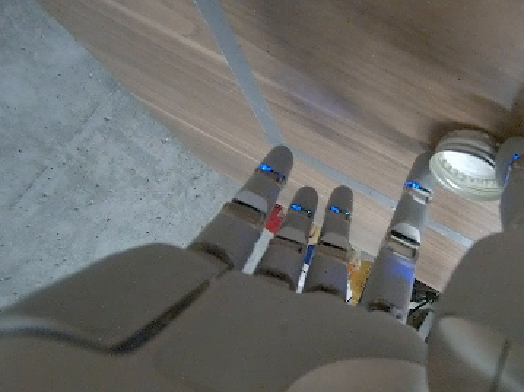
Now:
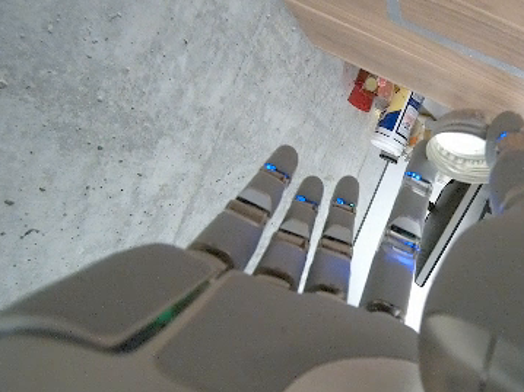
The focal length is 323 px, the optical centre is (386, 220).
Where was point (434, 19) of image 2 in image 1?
[330, 151]
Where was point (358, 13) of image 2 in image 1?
[229, 130]
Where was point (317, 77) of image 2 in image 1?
[213, 199]
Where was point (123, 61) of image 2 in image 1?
out of view
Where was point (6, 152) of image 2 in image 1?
out of view
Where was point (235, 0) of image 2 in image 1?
[19, 87]
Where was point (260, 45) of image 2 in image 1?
[87, 156]
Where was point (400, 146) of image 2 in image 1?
hidden
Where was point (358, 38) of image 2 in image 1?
[244, 162]
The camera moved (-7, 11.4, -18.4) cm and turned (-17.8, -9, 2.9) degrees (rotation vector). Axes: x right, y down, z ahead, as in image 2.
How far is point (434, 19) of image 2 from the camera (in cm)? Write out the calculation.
Same point in image 1: (330, 151)
Lens distortion: small, but non-square pixels can throw off triangulation
Depth ≈ 40.9 cm
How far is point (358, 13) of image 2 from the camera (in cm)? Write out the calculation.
Same point in image 1: (229, 130)
Lens distortion: small, but non-square pixels can throw off triangulation
Depth ≈ 48.4 cm
